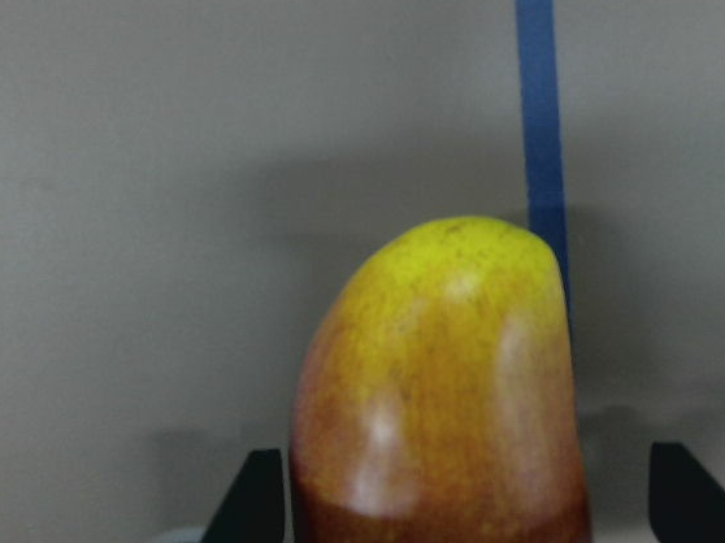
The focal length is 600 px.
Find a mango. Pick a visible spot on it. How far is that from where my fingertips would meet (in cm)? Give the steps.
Where the fingertips would meet: at (462, 460), depth ≈ 16.0 cm
Mango: at (438, 372), depth ≈ 10.6 cm
Forward = object depth - fingertip depth = 10.6 - 16.0 = -5.4 cm
Right of the fingertips ≈ -0.8 cm
Down from the fingertips ≈ -3.5 cm
Total distance = √(forward² + right² + down²) = √((-5.4)² + (-0.8)² + (-3.5)²) = 6.5 cm
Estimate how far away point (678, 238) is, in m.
0.17
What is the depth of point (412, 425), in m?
0.11
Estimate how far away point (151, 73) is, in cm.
15.3
